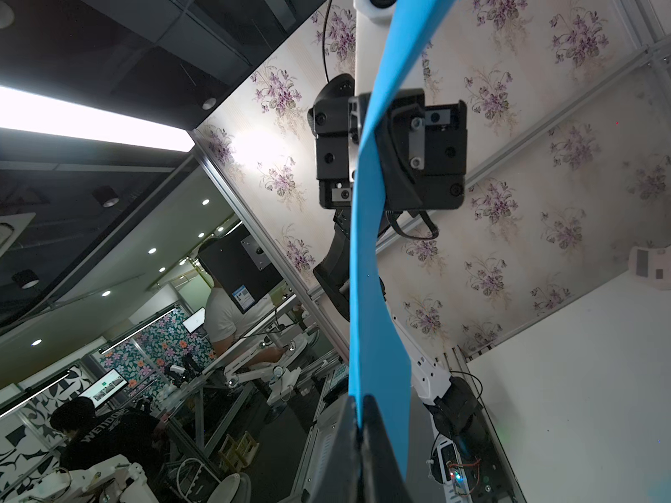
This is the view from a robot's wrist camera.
Please verify whether the lens is less than 100 cm from the surface at x=331, y=63.
Yes
how far is the surface at x=252, y=144 from the surface at x=489, y=218 in real life
Measure in centimetres.
69.0 cm
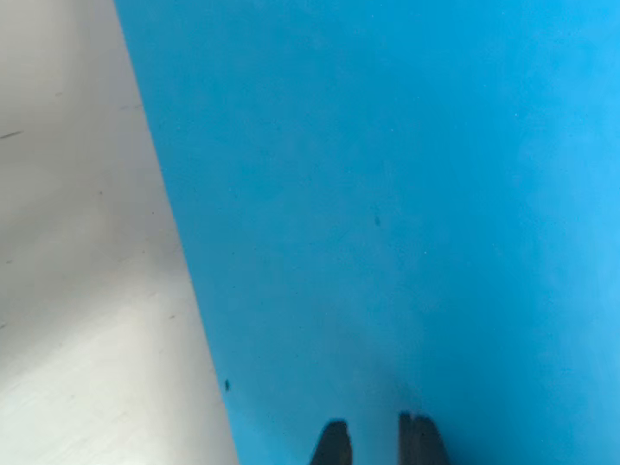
Please verify whether the lens is less than 9.1 cm from the surface at x=41, y=312.
No
how far is the surface at x=41, y=312 from the surface at x=79, y=267 in real life
Measure in centimetres.
1.2 cm
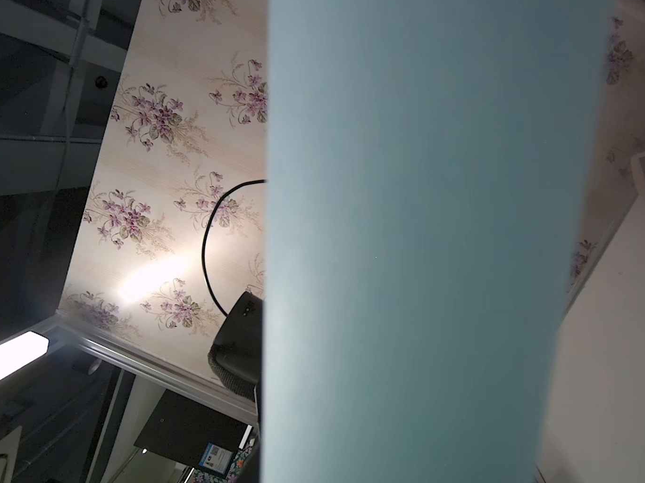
Please verify whether the lens is less than 140 cm from the surface at x=75, y=259.
Yes
how far is the surface at x=638, y=82 from the surface at x=623, y=306 in real life
Measure in centimetres.
39.4 cm
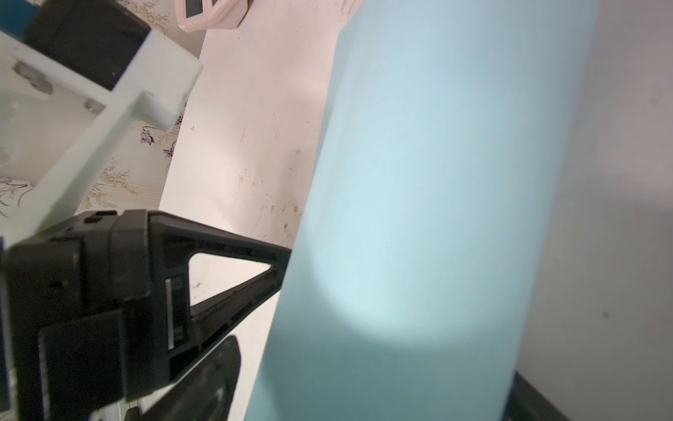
Please verify whether the lens is less than 20 cm from the surface at x=71, y=90.
Yes
how far is the surface at x=582, y=299 from the surface at x=71, y=90 in real life
Measure in centimetres.
17.7 cm
